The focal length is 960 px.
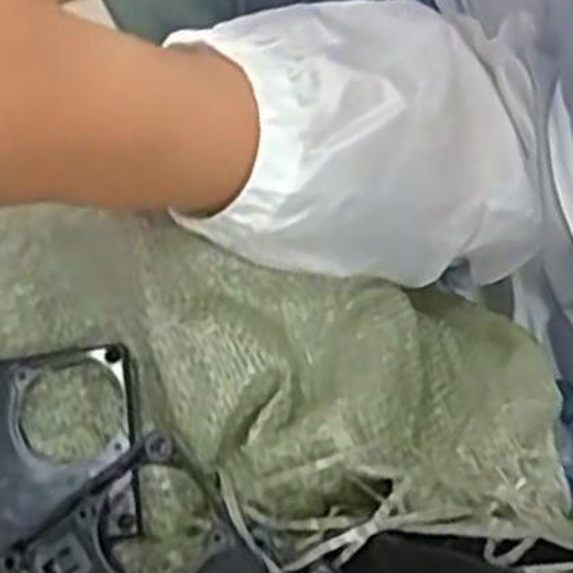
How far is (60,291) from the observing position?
33.1cm

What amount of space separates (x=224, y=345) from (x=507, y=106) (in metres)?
0.154

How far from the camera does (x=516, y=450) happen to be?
0.880 feet

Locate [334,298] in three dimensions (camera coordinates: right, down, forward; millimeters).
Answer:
(17, 4, 344)

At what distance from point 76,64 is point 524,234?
0.595ft

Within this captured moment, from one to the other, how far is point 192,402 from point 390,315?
0.073m

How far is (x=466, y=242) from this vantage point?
36.0 centimetres

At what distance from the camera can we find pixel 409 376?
12.37 inches

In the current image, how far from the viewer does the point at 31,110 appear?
25.0 centimetres

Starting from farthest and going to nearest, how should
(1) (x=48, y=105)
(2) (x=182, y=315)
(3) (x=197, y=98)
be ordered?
(2) (x=182, y=315) > (3) (x=197, y=98) > (1) (x=48, y=105)

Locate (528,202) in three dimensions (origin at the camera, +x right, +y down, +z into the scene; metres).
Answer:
(0.090, -0.031, 0.352)

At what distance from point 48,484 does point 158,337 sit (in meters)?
0.054

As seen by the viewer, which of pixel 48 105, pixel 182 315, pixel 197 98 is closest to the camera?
pixel 48 105

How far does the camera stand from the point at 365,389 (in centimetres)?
29.5

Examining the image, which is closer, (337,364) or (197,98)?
(197,98)

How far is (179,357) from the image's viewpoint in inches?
12.25

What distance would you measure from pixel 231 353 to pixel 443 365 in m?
0.081

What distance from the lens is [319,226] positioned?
0.308 metres

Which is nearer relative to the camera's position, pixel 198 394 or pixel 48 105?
pixel 48 105

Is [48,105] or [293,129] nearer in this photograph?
[48,105]

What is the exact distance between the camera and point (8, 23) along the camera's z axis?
244mm

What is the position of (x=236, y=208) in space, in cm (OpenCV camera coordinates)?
(-1.6, -2.5, 30.3)

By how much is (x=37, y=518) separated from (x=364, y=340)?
0.114 meters
